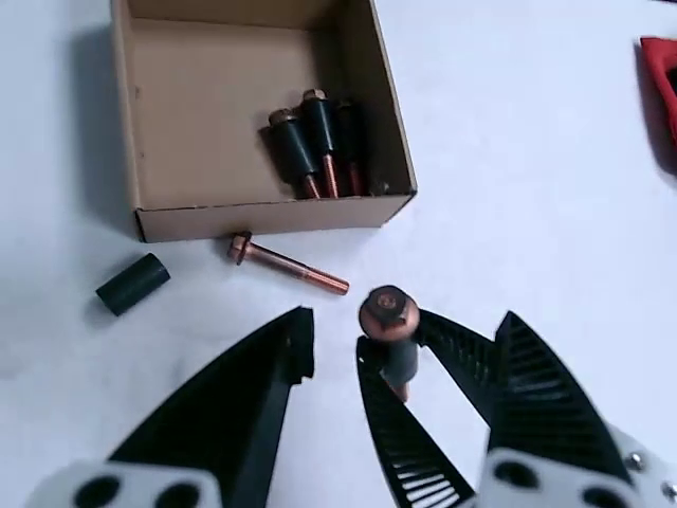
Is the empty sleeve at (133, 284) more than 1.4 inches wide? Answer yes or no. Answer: no
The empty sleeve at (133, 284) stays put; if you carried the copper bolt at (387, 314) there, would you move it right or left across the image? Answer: left
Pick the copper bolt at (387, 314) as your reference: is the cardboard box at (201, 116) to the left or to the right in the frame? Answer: left
